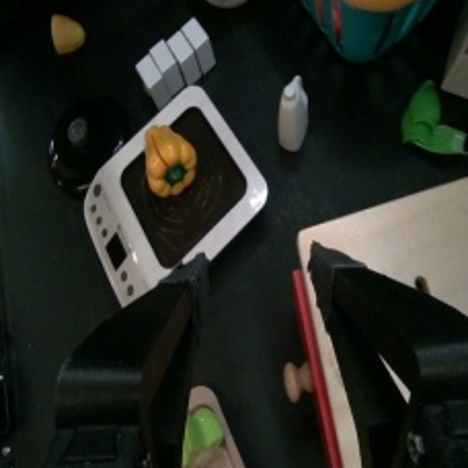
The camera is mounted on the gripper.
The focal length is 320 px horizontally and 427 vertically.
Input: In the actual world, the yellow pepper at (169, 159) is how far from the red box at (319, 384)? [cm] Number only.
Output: 20.5
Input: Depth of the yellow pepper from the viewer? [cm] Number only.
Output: 31.7
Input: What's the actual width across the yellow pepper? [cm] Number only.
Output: 4.9
